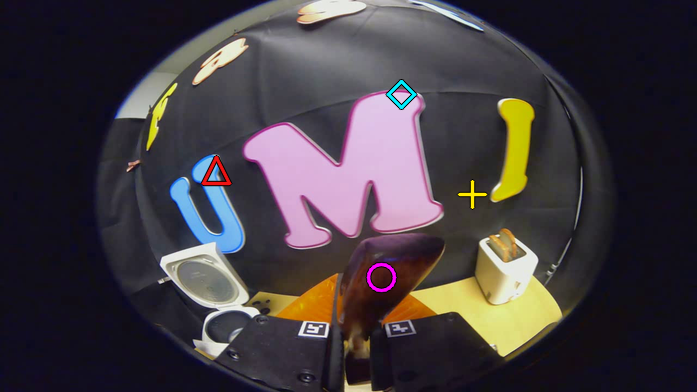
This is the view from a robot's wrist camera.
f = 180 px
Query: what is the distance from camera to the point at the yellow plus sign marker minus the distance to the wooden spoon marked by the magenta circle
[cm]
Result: 25.7
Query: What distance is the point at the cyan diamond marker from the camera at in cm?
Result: 24.0
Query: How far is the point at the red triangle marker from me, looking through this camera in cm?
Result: 31.4
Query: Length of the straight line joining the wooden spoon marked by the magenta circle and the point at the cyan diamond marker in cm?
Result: 31.3
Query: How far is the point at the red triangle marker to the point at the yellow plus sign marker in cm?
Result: 58.4
